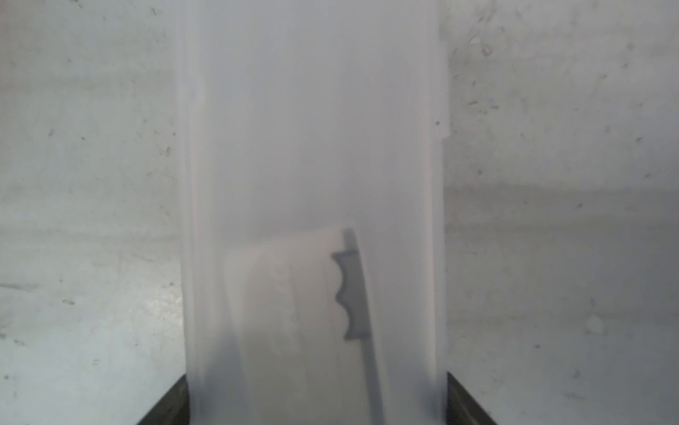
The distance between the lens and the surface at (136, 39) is 94 mm.
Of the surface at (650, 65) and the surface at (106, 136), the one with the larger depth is the surface at (650, 65).
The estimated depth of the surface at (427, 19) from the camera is 106 mm.
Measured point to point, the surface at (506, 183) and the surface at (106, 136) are 140 mm apart.
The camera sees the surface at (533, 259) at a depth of 111 mm.
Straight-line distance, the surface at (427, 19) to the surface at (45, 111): 132 mm.
